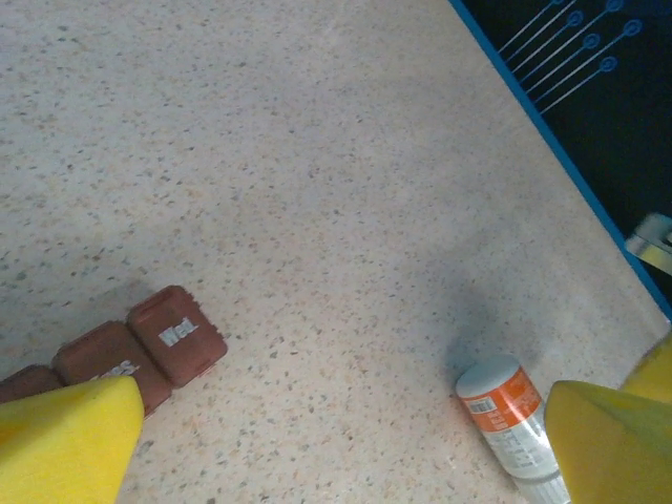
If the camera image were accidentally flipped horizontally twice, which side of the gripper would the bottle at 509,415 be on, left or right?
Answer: right
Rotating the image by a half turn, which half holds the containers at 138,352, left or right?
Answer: right
